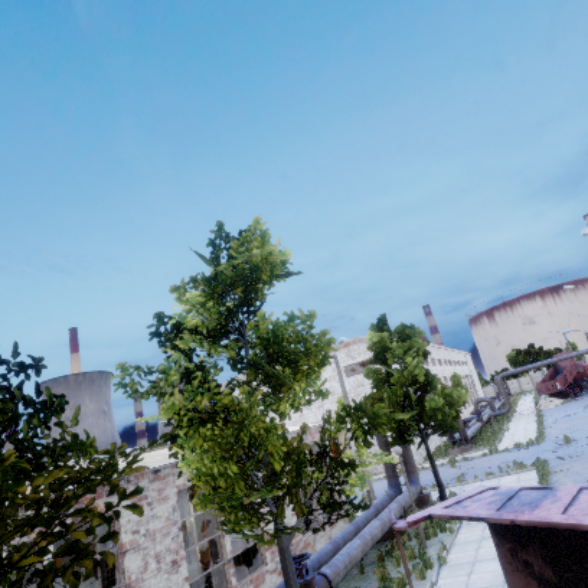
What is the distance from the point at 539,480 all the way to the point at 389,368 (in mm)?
7915

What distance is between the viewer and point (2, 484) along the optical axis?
371 cm

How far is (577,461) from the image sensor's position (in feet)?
74.5

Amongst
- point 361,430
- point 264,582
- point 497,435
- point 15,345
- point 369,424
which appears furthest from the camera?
point 497,435

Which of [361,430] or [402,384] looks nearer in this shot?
[361,430]

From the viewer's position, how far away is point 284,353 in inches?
400

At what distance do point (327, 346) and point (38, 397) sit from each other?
5204 mm

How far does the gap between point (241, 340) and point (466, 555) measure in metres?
10.7

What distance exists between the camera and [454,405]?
21491mm

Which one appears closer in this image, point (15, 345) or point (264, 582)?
point (15, 345)

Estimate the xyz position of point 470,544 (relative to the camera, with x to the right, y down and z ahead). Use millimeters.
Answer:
(6017, 8423, 15662)

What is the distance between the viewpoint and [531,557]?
7.42 meters

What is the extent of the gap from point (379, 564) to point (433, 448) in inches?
1176

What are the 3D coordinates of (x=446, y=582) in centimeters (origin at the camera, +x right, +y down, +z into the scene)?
(432, 808, 1314)

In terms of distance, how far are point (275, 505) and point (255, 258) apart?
4.90 m

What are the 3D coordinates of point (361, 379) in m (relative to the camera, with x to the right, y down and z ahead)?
(6.22, 7.72, 41.86)

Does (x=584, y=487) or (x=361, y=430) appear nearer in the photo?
(x=584, y=487)

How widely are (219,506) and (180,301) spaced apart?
150 inches

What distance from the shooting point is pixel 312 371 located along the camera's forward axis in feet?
29.7

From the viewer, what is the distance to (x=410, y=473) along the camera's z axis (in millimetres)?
22444

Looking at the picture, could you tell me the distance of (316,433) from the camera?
72.7 feet

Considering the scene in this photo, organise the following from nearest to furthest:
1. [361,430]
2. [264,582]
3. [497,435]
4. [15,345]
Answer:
[15,345], [361,430], [264,582], [497,435]

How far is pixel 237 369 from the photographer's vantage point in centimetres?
993
